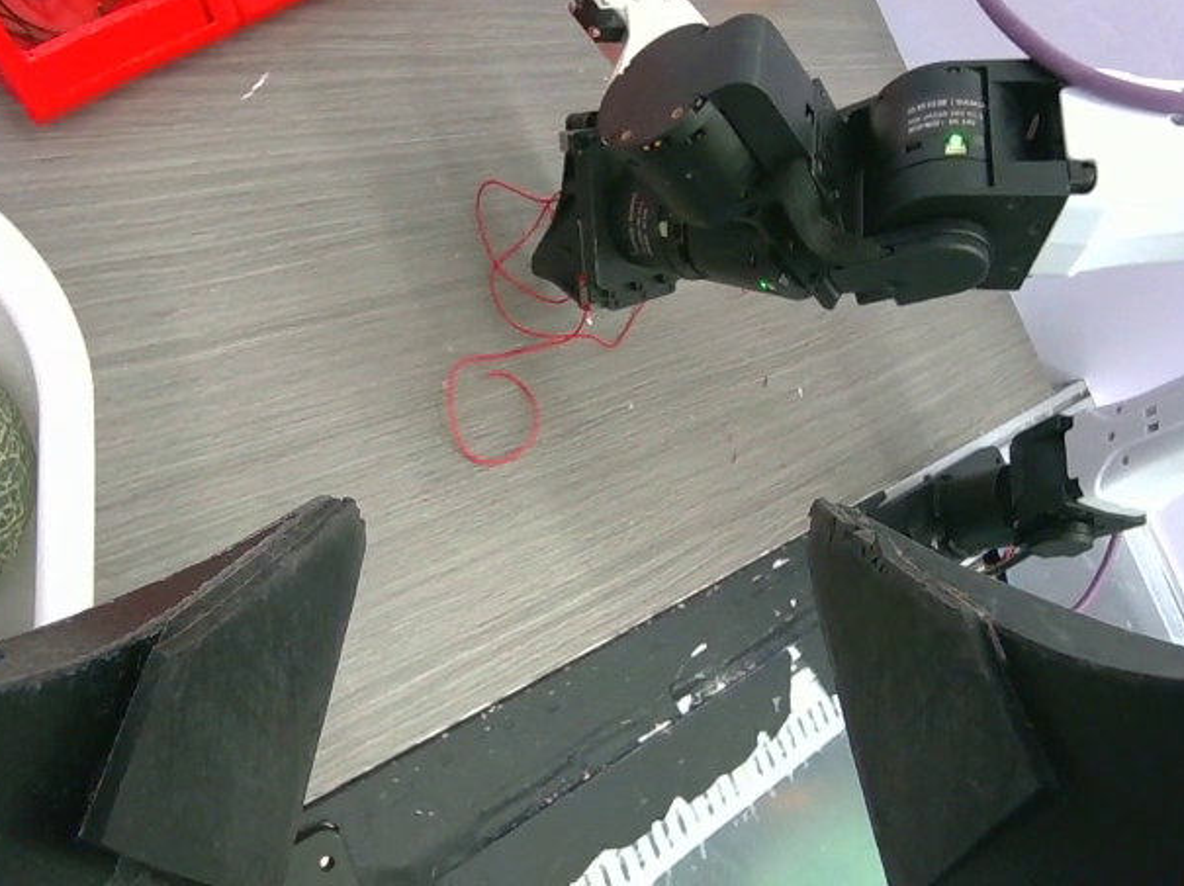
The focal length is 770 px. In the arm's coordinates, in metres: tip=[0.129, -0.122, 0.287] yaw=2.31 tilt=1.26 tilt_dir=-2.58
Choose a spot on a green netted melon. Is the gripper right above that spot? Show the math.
Green netted melon: pixel (4, 456)
Where the gripper would land: (317, 621)
Error right in the image ≈ -0.123 m
Error up in the image ≈ 0.042 m
Image right, in the arm's axes = (cos(yaw), sin(yaw)) = (cos(2.31), sin(2.31)) = (-0.674, 0.739)
Image up, in the arm's axes = (-sin(yaw), cos(yaw)) = (-0.739, -0.674)
Move = error right × image right + error up × image up = -0.123 × (-0.674, 0.739) + 0.042 × (-0.739, -0.674) = (0.052, -0.119) m
Goal = tip + move = (0.129, -0.122) + (0.052, -0.119) = (0.181, -0.241) m
Distance to move = √(0.052² + (-0.119)²) = 0.130 m
Lined up (within 0.02 m)? 0.130 ≥ 0.02, so no
